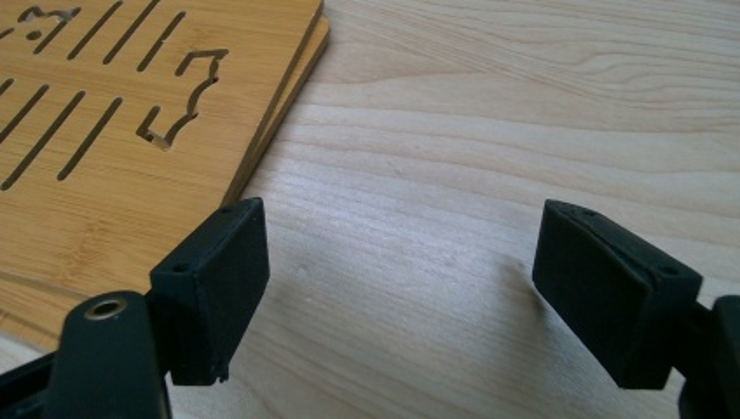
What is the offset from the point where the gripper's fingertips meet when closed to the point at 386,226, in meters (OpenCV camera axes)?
(-0.004, -0.001, 0.004)

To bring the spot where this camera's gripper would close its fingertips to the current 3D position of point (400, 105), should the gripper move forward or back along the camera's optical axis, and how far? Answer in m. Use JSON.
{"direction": "forward", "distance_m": 0.026}

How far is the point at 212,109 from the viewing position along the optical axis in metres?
0.13

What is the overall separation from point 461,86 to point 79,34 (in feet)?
0.51

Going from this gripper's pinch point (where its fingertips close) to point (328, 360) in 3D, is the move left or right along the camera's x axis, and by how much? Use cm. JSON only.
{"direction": "left", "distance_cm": 1.9}

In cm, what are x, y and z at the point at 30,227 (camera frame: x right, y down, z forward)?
(-10.2, 0.6, 11.4)

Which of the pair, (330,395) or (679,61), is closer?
(330,395)

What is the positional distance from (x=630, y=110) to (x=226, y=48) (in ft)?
0.49

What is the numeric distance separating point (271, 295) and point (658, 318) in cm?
8.8

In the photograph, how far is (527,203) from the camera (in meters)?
0.12

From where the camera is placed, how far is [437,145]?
0.424ft

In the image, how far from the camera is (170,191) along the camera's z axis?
0.12 metres

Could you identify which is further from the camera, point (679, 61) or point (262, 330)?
point (679, 61)

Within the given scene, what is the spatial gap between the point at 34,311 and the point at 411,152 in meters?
0.12

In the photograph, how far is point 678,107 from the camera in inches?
5.22

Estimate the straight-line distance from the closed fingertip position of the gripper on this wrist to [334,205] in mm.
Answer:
23

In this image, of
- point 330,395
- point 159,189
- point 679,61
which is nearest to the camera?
point 330,395

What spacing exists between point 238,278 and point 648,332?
75mm

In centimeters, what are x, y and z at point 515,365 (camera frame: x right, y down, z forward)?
(3.8, 4.0, 9.7)

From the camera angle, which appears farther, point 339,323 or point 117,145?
point 117,145

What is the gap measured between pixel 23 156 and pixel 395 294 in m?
0.13

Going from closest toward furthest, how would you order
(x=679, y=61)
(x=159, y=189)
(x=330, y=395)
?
(x=330, y=395) < (x=159, y=189) < (x=679, y=61)

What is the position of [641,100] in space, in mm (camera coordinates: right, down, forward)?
(97, -39, 135)

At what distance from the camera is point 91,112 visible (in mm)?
134

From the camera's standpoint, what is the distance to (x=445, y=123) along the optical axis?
13.4cm

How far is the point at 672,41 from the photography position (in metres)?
0.15

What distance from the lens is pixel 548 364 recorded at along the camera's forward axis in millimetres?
97
